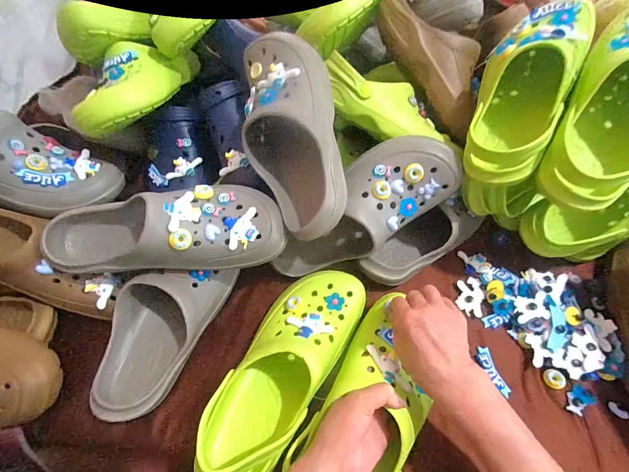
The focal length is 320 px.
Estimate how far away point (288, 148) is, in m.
0.357
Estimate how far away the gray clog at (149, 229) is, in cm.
37.6
